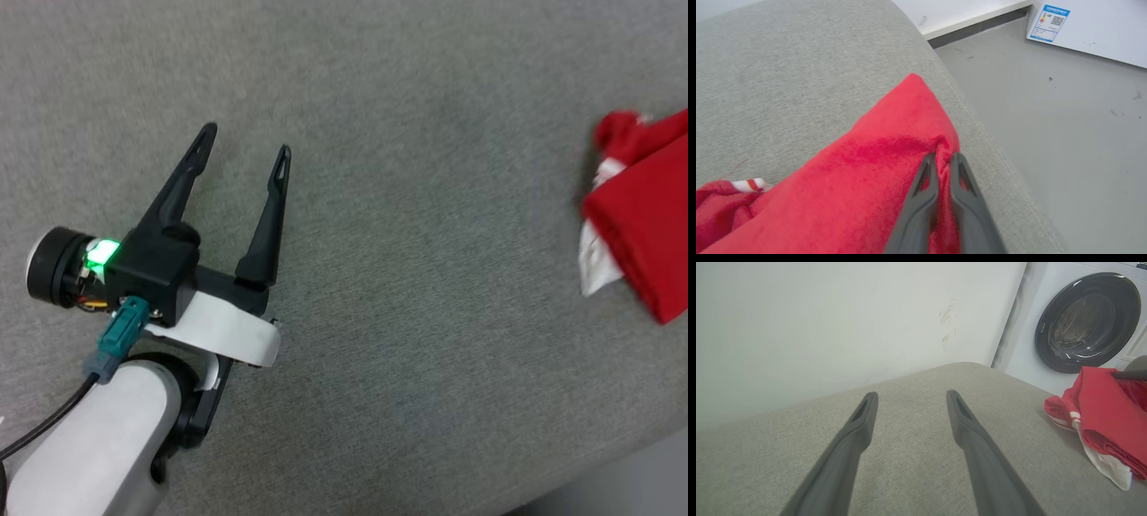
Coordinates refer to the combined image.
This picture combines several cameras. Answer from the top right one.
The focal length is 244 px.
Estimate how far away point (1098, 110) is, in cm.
68.8
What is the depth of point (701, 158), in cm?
18.8
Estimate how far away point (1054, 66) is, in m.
0.76
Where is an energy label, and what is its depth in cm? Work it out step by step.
Pixel: (1049, 23)
Endpoints: (1038, 19), (1060, 29)
Span in the image = √((1060 - 1038)² + (29 - 19)²) = 24 px
Actual span ≈ 7.7 cm
Distance = focal length · actual span / span in the image = 244 · 7.7 / 24 = 78.3 cm
